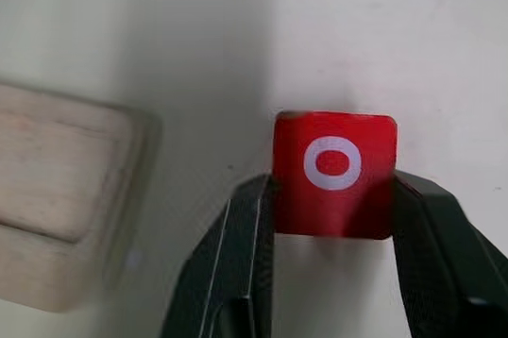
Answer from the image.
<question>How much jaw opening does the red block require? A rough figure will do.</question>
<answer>3 cm</answer>
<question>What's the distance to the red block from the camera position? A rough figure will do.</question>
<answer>9 cm</answer>
